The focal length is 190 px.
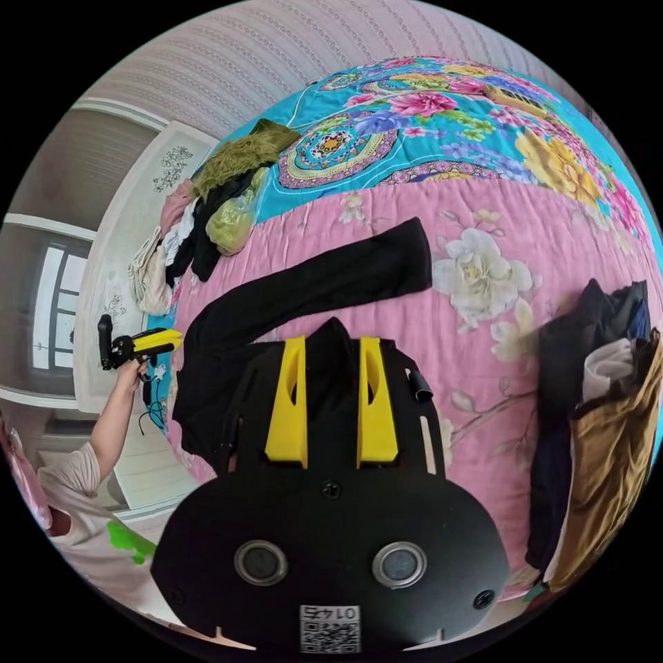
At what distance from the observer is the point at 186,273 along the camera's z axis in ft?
1.856

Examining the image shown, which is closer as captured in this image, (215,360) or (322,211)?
(322,211)

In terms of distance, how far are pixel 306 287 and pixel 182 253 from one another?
0.605m

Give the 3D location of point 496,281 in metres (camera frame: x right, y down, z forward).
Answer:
(0.184, -0.063, 0.166)

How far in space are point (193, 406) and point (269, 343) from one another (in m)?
0.322

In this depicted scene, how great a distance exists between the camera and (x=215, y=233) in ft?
1.085

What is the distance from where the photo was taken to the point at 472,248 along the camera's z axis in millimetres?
181

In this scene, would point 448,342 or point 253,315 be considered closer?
point 448,342

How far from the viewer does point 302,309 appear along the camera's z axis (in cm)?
28.0

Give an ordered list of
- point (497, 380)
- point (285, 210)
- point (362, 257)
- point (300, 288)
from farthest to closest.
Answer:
point (285, 210), point (300, 288), point (362, 257), point (497, 380)

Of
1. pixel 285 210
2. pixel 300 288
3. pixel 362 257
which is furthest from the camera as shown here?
pixel 285 210

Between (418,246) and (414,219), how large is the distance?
0.039 meters

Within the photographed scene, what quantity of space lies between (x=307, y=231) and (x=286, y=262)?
2.57 inches

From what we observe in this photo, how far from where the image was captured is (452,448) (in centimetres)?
17.9

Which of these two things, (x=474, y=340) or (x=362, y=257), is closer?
(x=474, y=340)

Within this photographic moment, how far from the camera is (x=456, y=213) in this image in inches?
7.58

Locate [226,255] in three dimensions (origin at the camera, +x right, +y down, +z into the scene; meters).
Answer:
(-0.272, -0.210, 0.429)

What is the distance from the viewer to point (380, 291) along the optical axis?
23.1cm

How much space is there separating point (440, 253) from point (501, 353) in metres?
0.135

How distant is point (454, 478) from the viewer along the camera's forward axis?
17.0cm

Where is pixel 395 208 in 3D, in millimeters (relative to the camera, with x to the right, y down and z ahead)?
(91, -186, 235)

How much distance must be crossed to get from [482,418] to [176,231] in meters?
1.013

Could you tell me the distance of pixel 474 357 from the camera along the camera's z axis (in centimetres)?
17.7
